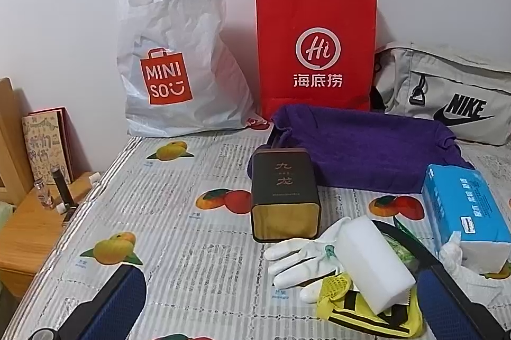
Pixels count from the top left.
Query: Measured against the purple towel seen at (367, 147), does the dark tin seen at (285, 197) sit left or right in the frame?
Result: Left
Query: The white sponge stays put while the purple towel seen at (367, 147) is moved to it. Is that move closer to the camera or farther from the camera?
Result: Closer
Query: Which way sideways should the grey Nike bag seen at (457, 96) move so that it sits halfway across the photo horizontally?
Result: Left
Query: In relation to the white glove, is the white Miniso bag seen at (176, 57) right or left in the image?
Result: Left
Query: Assuming the camera doesn't move, which way should the white sponge be pushed sideways so it sits in the horizontal centre of the image?
Result: Left
Query: So if the yellow-and-black pouch seen at (372, 317) were to go to where the white glove seen at (306, 260) is, what's that move in the camera's left/right, up/down and forward/back?
Result: 5.7cm to the left, then 3.7cm up, then 7.8cm forward
Query: would the white sponge travel farther from the camera or closer to it on its way to the red bag seen at (317, 52)?
Result: Farther
Query: Quick one: in the image, is the grey Nike bag seen at (457, 96) down or up from the white glove?
Result: Up
